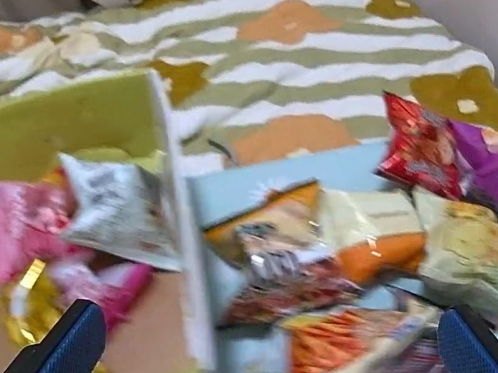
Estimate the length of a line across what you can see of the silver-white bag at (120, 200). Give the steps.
Actual size ≈ 8.4 cm
Edge pixels: (115, 256), (125, 162)
Size in the image = sqrt((125 - 115)^2 + (256 - 162)^2) = 95 px
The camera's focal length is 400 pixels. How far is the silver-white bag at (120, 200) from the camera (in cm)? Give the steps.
Depth = focal length * actual size / size in the image = 400 * 8.4 / 95 = 35.4 cm
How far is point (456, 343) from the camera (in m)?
0.10
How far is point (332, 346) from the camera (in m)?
0.25
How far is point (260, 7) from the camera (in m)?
1.08
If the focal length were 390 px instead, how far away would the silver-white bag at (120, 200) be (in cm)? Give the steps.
Depth = focal length * actual size / size in the image = 390 * 8.4 / 95 = 34.5 cm
